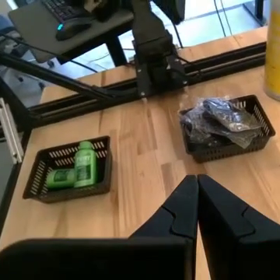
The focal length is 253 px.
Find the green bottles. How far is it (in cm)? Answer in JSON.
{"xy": [82, 165], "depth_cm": 46.5}
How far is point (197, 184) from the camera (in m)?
0.09
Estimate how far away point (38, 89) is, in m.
2.34
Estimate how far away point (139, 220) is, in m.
0.43
